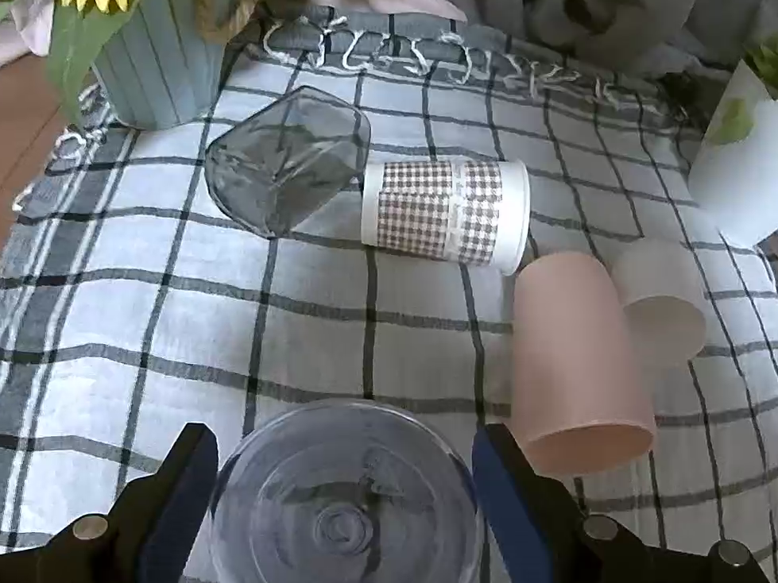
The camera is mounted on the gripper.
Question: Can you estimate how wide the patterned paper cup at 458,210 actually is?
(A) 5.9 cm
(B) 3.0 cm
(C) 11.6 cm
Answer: (A) 5.9 cm

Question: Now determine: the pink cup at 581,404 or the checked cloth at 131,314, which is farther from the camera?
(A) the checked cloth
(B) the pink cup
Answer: (A) the checked cloth

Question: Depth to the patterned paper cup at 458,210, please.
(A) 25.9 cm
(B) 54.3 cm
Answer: (A) 25.9 cm

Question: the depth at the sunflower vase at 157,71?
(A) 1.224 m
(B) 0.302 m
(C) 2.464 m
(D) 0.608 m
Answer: (B) 0.302 m

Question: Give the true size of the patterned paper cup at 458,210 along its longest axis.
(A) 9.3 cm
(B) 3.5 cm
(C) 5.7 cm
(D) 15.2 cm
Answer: (A) 9.3 cm

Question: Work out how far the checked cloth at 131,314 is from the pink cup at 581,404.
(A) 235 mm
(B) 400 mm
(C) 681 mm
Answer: (A) 235 mm

